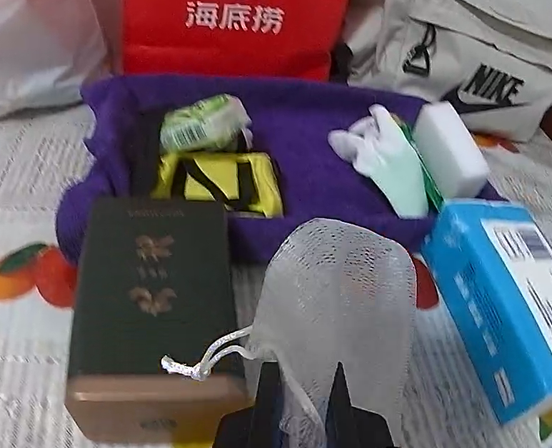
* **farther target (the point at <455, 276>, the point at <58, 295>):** The point at <455, 276>
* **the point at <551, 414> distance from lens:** 249 millimeters
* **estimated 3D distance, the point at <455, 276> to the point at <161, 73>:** 320 millimeters
